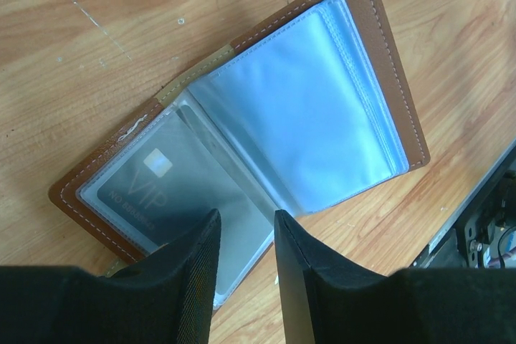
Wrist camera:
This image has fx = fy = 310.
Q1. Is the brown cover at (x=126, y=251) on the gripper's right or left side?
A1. left

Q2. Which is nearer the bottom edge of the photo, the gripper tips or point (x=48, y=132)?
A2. the gripper tips

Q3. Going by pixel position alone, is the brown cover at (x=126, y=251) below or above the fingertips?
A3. below

